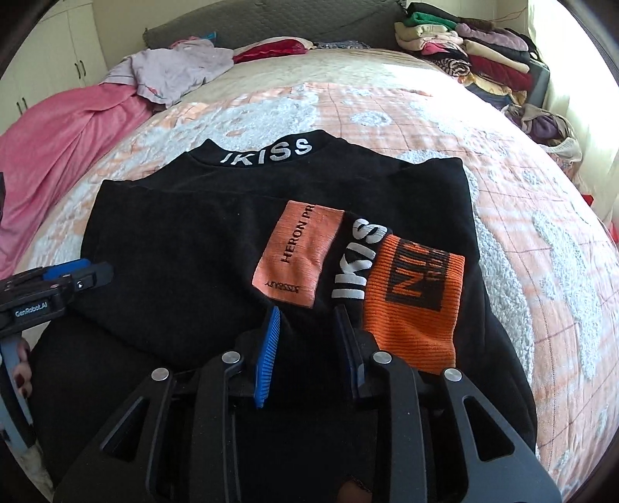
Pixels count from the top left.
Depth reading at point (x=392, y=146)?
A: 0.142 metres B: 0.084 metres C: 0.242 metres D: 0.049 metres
C
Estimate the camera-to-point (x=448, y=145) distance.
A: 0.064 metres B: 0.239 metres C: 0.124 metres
B
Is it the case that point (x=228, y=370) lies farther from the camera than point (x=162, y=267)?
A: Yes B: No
B
